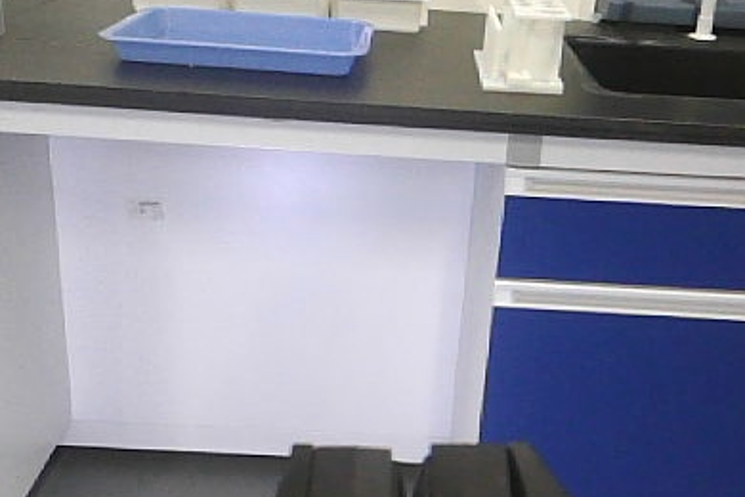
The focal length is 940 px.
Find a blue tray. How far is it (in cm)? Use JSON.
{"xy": [197, 25], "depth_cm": 136.5}
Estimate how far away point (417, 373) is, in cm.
161.6
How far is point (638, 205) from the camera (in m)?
1.119
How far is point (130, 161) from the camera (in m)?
1.474
